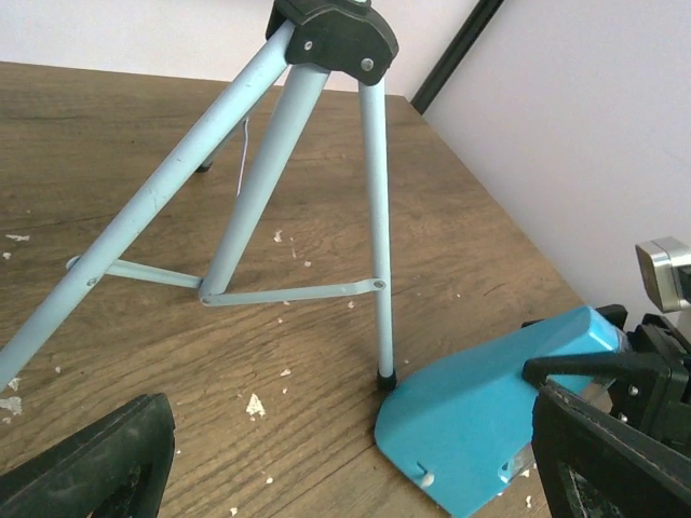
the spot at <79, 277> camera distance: 20.4 cm.
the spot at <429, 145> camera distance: 81.7 cm.
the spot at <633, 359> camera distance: 26.0 cm.
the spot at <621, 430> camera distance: 7.0 cm.
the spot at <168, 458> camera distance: 9.5 cm.
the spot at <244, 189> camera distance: 26.7 cm.
